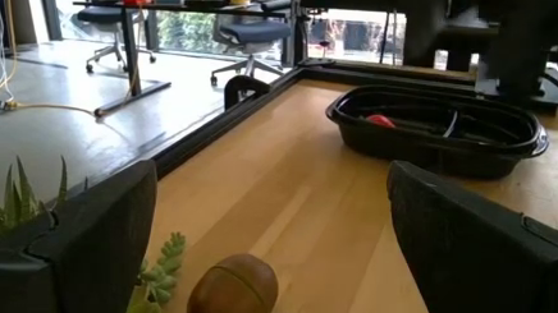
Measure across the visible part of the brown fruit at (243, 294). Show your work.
True size: about 5.7 cm
Edge pixels: (191, 294), (277, 294)
Size in the image = 277 - 191 = 86 px
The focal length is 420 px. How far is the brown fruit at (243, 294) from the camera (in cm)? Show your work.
Distance from the camera = focal length * true size / size in the image = 420 * 5.7 / 86 = 27.8 cm
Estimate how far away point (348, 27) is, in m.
2.850
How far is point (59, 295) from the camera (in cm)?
6.1
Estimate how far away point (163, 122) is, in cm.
253.9
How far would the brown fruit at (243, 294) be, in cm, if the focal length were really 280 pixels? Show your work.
Distance from the camera = focal length * true size / size in the image = 280 * 5.7 / 86 = 18.6 cm
